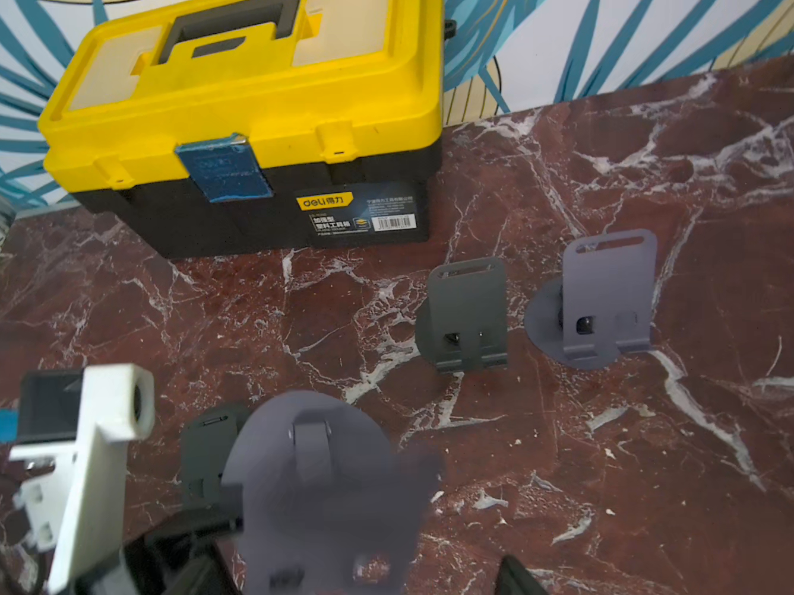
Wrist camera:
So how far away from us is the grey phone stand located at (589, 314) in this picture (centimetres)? Around 29.9cm.
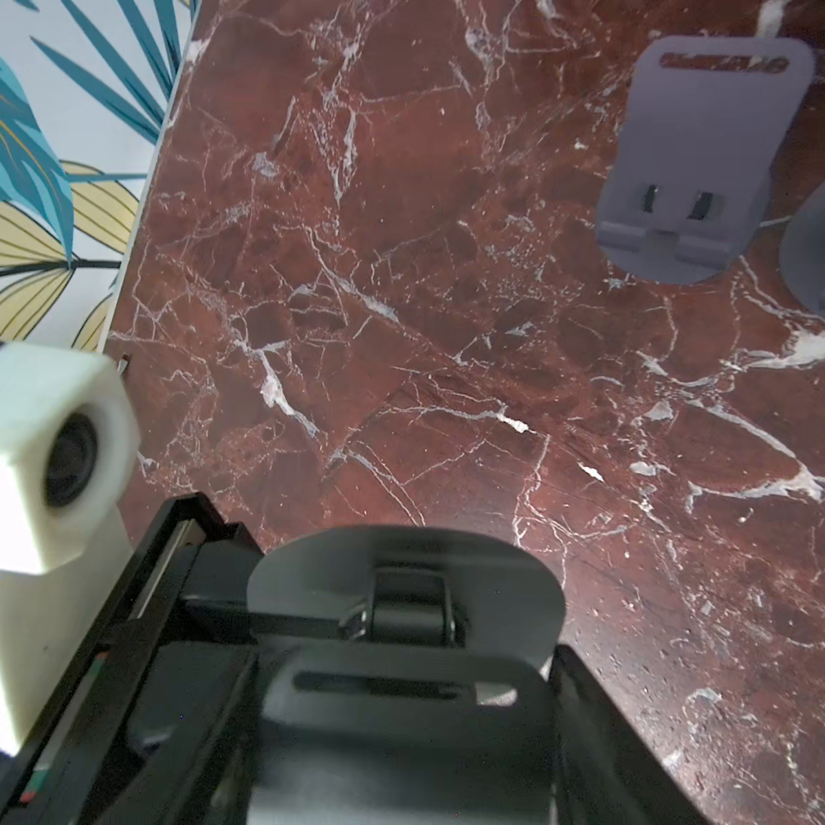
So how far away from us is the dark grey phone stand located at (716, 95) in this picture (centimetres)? Around 18.0cm.
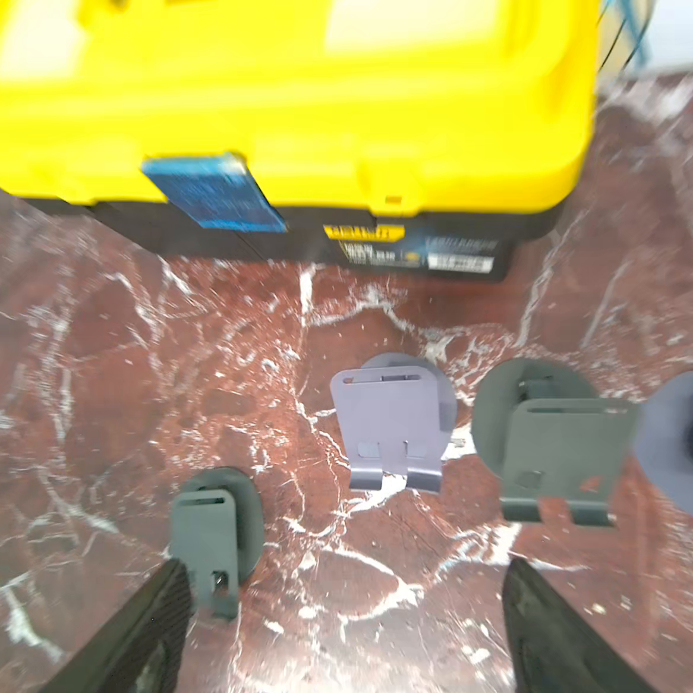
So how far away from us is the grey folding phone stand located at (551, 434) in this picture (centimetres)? Around 20.6cm.
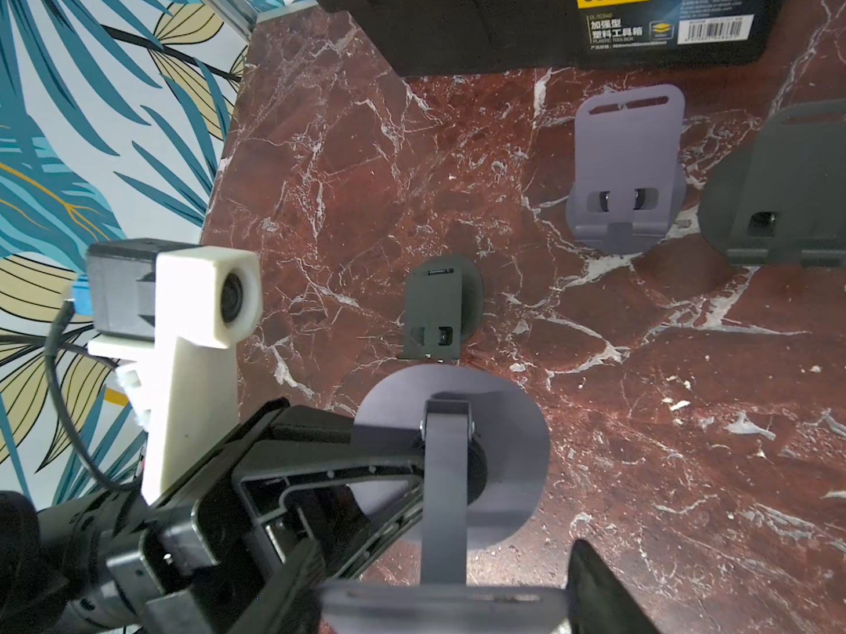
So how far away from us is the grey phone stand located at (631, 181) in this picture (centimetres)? Around 25.1cm.
